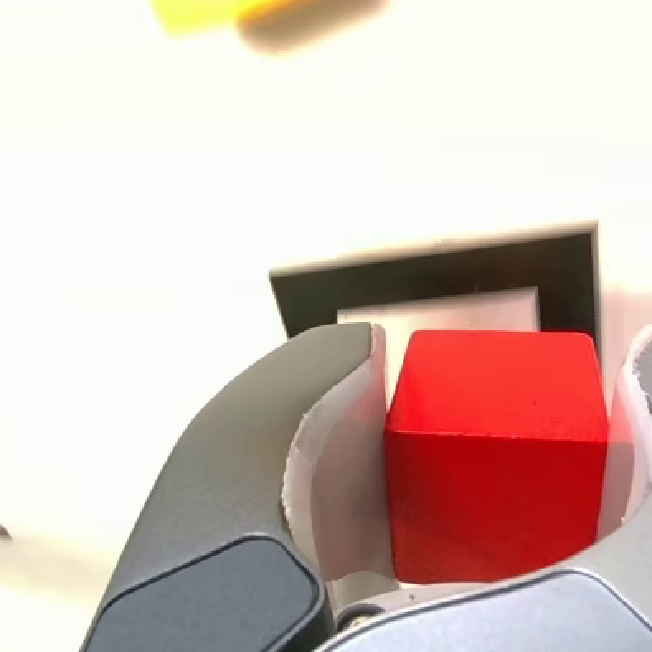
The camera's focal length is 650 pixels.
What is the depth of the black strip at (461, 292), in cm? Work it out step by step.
Physical span: about 9.7 cm
Edges: (276, 296), (596, 290)
Apparent span = sqrt((596 - 276)^2 + (296 - 290)^2) = 320 px
Depth = focal length * physical span / apparent span = 650 * 9.7 / 320 = 19.7 cm
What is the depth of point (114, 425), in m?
0.244
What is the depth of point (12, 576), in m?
0.309
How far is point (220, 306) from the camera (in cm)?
20.9
